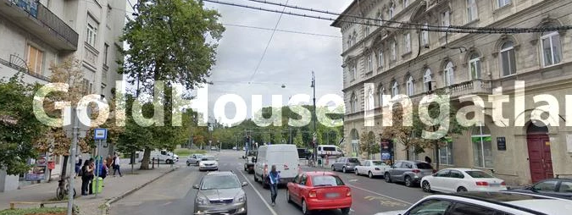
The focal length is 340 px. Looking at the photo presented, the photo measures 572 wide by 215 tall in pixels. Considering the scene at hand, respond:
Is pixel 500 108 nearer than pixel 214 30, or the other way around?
pixel 500 108

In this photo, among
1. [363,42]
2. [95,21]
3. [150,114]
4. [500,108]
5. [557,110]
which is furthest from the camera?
[363,42]

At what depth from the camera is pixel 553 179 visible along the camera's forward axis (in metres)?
10.4

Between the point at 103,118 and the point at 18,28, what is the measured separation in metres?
5.27

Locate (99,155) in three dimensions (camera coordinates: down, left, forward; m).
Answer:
(2.52, 9.56, 18.64)

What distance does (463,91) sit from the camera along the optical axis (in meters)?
20.3

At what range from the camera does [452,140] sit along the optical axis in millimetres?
21284

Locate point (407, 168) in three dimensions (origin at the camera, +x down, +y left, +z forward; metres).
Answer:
(3.70, -7.34, 19.90)

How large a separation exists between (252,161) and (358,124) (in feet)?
45.3

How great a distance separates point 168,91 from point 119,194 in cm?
1602

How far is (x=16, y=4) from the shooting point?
1494 centimetres

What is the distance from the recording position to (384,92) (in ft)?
106

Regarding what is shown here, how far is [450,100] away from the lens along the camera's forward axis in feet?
69.3

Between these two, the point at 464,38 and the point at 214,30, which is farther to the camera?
the point at 214,30

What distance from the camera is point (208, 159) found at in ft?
117

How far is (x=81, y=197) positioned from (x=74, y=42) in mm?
9234

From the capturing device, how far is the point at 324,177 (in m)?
11.0

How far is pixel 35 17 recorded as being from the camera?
640 inches

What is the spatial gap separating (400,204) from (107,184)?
16552 millimetres

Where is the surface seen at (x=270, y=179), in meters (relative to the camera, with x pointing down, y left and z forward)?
(2.75, 0.52, 12.95)

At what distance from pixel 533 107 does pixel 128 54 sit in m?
30.2

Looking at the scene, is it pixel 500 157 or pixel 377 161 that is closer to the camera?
pixel 500 157

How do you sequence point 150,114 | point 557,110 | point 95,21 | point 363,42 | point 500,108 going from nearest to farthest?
point 557,110 < point 500,108 < point 95,21 < point 150,114 < point 363,42
